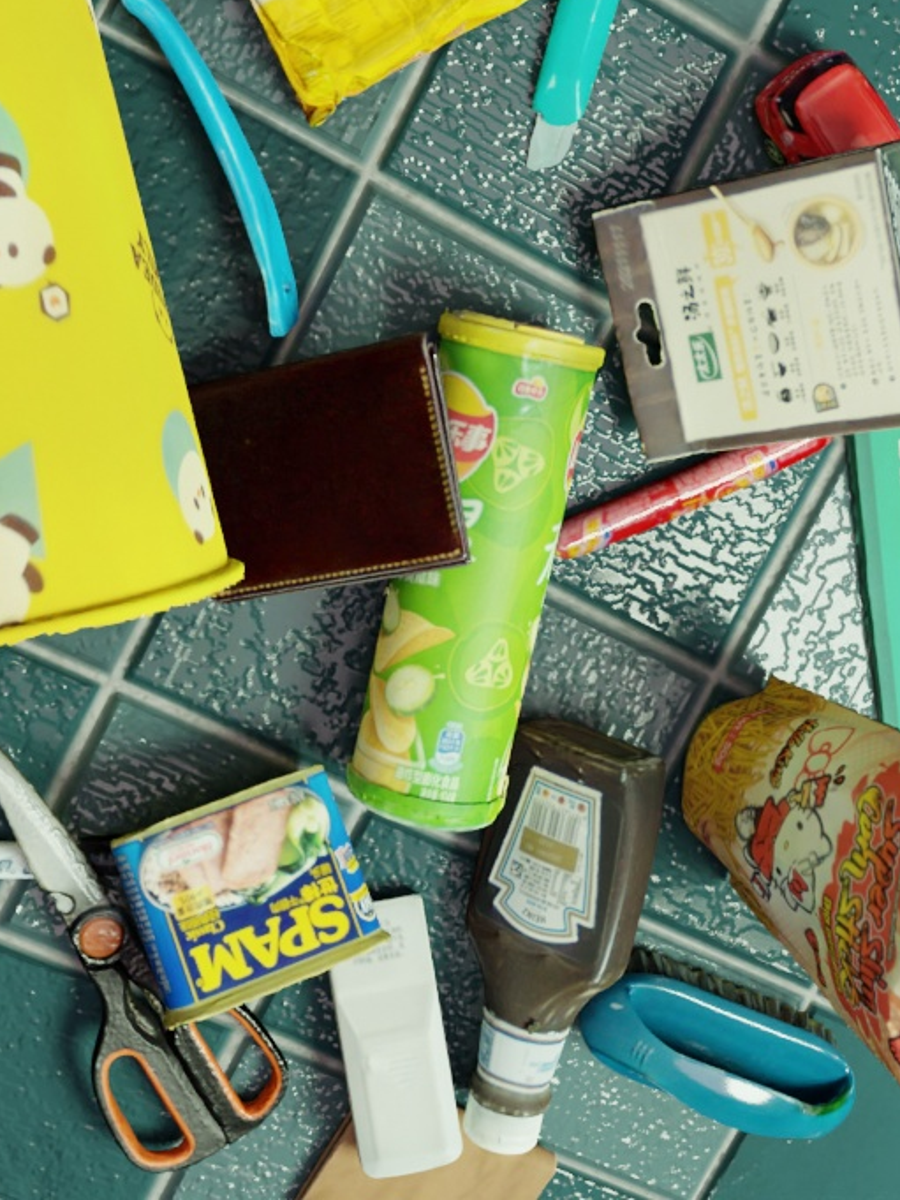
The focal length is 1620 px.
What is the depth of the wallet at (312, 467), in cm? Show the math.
Edges: (211, 488), (448, 447)
True span across the view: about 10.0 cm
Span in pixels = sqrt((448 - 211)^2 + (488 - 447)^2) = 241 px
Depth = focal length * true span / span in pixels = 1620 * 10.0 / 241 = 67.2 cm
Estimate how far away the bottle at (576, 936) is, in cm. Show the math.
Edges: (599, 733), (491, 1153)
True span across the view: about 19.7 cm
Span in pixels = sqrt((599 - 491)^2 + (1153 - 733)^2) = 434 px
Depth = focal length * true span / span in pixels = 1620 * 19.7 / 434 = 73.5 cm
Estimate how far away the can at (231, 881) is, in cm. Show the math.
Edges: (140, 940), (355, 858)
True span across the view: about 10.0 cm
Span in pixels = sqrt((355 - 140)^2 + (940 - 858)^2) = 230 px
Depth = focal length * true span / span in pixels = 1620 * 10.0 / 230 = 70.4 cm
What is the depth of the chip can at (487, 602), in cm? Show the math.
Edges: (520, 322), (408, 824)
True span across the view: about 22.2 cm
Span in pixels = sqrt((520 - 408)^2 + (824 - 322)^2) = 514 px
Depth = focal length * true span / span in pixels = 1620 * 22.2 / 514 = 70.0 cm
